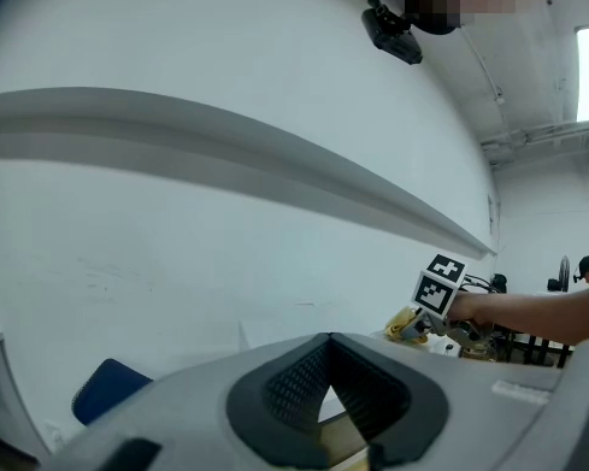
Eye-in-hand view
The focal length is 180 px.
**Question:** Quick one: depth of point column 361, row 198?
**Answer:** 775mm

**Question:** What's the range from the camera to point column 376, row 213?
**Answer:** 810mm

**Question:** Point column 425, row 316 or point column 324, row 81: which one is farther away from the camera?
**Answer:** point column 324, row 81

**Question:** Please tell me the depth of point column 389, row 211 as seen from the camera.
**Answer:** 854mm

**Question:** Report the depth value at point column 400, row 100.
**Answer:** 725mm

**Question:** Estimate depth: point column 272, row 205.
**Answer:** 610mm

